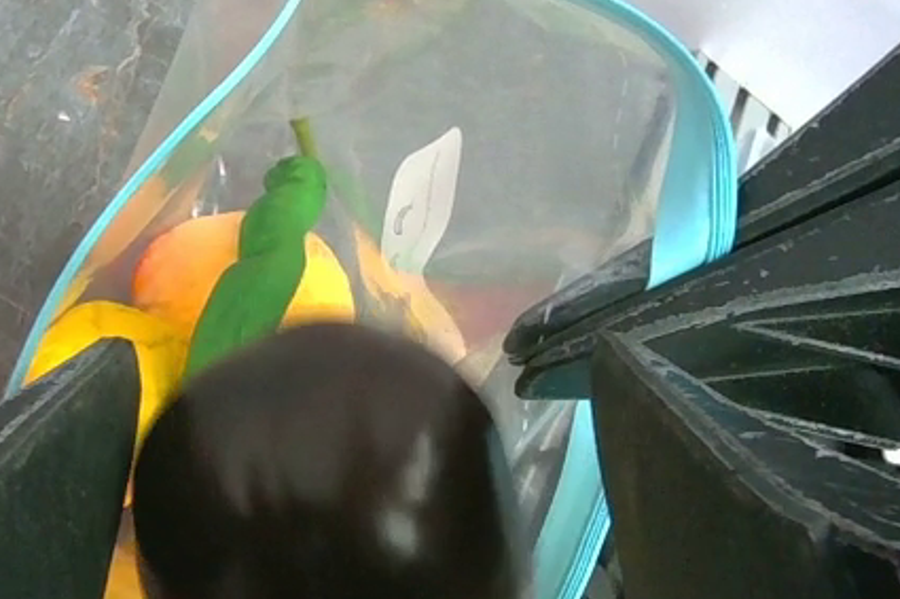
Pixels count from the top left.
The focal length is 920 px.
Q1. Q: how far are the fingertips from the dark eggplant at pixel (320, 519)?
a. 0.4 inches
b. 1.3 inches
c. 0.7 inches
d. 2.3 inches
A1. b

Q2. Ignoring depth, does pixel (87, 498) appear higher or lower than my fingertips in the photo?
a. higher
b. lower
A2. b

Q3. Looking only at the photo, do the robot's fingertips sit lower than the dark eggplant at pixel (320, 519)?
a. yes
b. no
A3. b

